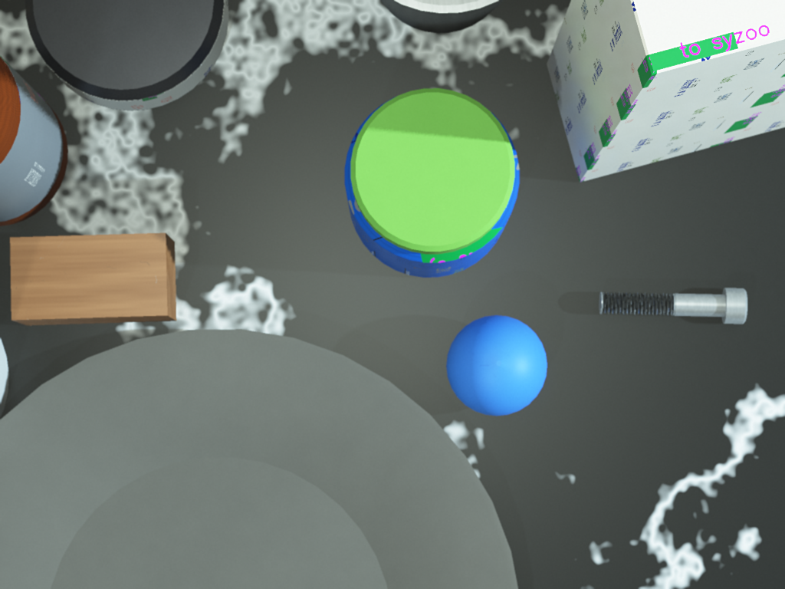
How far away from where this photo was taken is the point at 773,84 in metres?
0.78

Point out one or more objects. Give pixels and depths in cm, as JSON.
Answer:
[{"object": "bolt", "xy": [680, 304], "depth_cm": 92.0}, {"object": "block", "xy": [93, 279], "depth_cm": 89.7}]

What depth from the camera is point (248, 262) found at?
0.94m

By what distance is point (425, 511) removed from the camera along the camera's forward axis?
0.91 m

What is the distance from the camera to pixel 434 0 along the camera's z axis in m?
0.94

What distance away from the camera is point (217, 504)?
0.92 meters

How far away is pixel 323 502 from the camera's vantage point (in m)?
0.92

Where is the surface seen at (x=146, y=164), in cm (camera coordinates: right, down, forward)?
(-10.8, -5.7, 93.8)

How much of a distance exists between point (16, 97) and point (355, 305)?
0.631 ft

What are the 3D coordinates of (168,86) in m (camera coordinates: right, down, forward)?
(-0.095, -0.088, 0.908)

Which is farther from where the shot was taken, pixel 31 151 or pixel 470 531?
pixel 470 531

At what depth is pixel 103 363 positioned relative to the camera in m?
0.92

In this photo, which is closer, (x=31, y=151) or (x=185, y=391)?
(x=31, y=151)

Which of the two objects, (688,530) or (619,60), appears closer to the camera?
(619,60)

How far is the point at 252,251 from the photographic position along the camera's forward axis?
935 mm

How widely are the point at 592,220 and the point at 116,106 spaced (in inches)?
8.41

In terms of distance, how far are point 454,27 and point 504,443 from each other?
18.1 cm

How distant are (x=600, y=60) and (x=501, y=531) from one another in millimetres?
231
